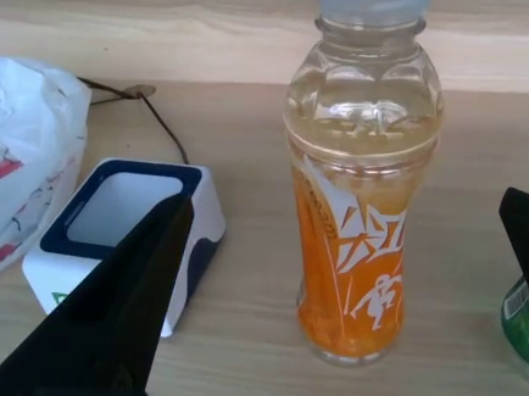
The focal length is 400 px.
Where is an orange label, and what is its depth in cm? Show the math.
Location: (350, 311)
Edge pixels: (302, 256), (401, 256)
Span in the image = 401 - 302 = 99 px
Physical span ≈ 4.9 cm
Distance from the camera = focal length * physical span / span in the image = 400 * 4.9 / 99 = 19.8 cm
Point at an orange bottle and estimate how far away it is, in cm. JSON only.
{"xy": [363, 111], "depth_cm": 14.5}
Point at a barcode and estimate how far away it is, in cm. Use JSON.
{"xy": [518, 299], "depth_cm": 24.3}
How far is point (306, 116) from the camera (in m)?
0.15
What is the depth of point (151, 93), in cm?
57.3
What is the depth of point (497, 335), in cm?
28.8
